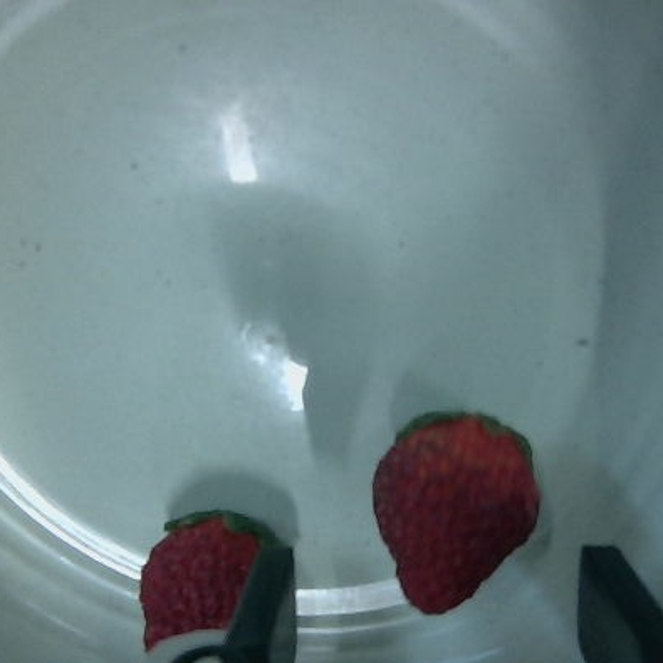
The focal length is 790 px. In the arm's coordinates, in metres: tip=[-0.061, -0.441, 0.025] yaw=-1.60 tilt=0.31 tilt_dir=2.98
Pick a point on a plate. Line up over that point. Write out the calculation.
Plate: pixel (170, 250)
Going straight down, the gripper lands at: (439, 580)
Gap right in the picture ≈ -0.051 m
Gap up in the picture ≈ 0.065 m
Picture right, in the arm's axes = (cos(yaw), sin(yaw)) = (cos(-1.60), sin(-1.60)) = (-0.029, -1.000)
Picture up, in the arm's axes = (-sin(yaw), cos(yaw)) = (1.000, -0.029)
Move = gap right · picture right + gap up · picture up = -0.051 · (-0.029, -1.000) + 0.065 · (1.000, -0.029) = (0.066, 0.049) m
New position = tip + move = (-0.061, -0.441) + (0.066, 0.049) = (0.005, -0.392) m
Distance to move = √(0.066² + 0.049²) = 0.082 m
Lined up already (within 0.02 m)? 0.082 ≥ 0.02, so no
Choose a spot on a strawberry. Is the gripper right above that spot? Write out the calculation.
Strawberry: pixel (457, 495)
Going straight down, the gripper lands at: (439, 580)
Gap right in the picture ≈ 0.004 m
Gap up in the picture ≈ 0.017 m
Picture right, in the arm's axes = (cos(yaw), sin(yaw)) = (cos(-1.60), sin(-1.60)) = (-0.029, -1.000)
Picture up, in the arm's axes = (-sin(yaw), cos(yaw)) = (1.000, -0.029)
Move = gap right · picture right + gap up · picture up = 0.004 · (-0.029, -1.000) + 0.017 · (1.000, -0.029) = (0.017, -0.004) m
New position = tip + move = (-0.061, -0.441) + (0.017, -0.004) = (-0.044, -0.445) m
Distance to move = √(0.017² + (-0.004)²) = 0.017 m
Lined up (within 0.02 m)? 0.017 < 0.02, so yes
